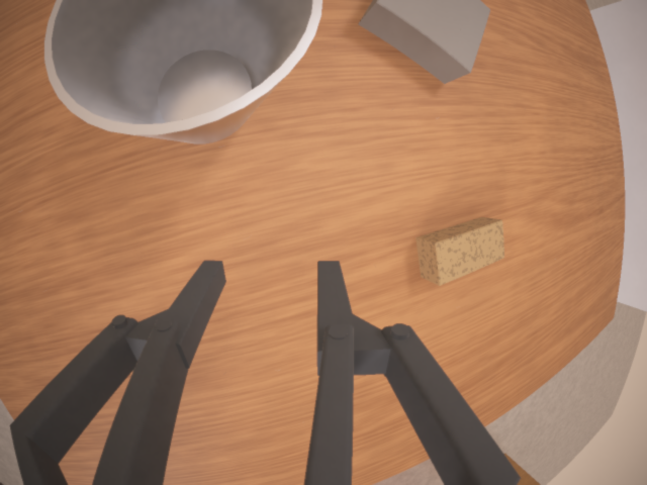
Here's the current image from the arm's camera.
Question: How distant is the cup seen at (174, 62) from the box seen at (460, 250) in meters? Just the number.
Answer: 0.225

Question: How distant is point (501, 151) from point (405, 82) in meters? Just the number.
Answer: 0.109

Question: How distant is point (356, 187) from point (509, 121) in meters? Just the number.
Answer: 0.167

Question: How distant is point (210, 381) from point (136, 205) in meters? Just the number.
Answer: 0.129

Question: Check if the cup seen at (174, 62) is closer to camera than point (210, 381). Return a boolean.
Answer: true

